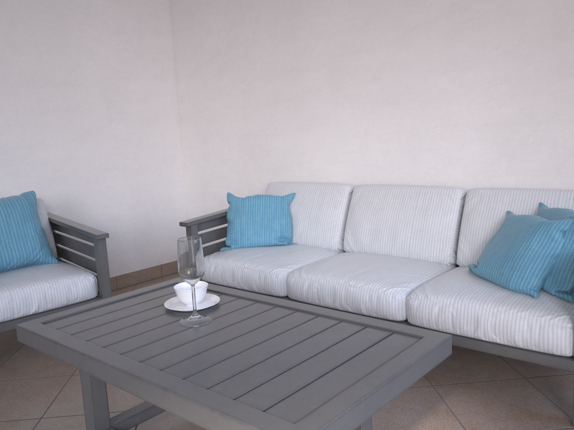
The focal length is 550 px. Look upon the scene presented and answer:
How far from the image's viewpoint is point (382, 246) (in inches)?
115

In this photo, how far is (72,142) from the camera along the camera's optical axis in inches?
146

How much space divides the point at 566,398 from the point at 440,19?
6.25 ft

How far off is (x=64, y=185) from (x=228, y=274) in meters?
1.44

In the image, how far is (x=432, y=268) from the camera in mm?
2651

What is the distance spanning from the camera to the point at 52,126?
3.61m

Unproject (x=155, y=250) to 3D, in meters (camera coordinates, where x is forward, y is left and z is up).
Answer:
(4.28, 1.02, -0.28)

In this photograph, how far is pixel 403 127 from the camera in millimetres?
3113

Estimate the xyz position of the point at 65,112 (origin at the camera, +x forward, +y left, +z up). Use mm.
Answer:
(3671, 1469, 681)

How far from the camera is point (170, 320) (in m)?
1.88

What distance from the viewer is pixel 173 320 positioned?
188 centimetres

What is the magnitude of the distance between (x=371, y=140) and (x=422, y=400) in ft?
5.21

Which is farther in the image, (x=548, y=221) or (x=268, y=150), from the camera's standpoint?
(x=268, y=150)

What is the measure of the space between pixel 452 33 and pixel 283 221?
4.55 ft

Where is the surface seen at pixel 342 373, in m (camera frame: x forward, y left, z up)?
(1.40, -0.14, -0.40)

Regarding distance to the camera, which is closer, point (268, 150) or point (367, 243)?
point (367, 243)

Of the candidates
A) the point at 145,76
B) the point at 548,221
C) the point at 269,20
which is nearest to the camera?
the point at 548,221

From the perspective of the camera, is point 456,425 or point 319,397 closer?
point 319,397

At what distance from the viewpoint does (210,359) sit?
1.54 metres

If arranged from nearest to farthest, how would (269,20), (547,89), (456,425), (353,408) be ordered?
(353,408), (456,425), (547,89), (269,20)

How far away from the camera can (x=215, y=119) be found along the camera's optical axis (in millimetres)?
4104

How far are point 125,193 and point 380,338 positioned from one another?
288 centimetres

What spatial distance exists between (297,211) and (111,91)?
5.44ft
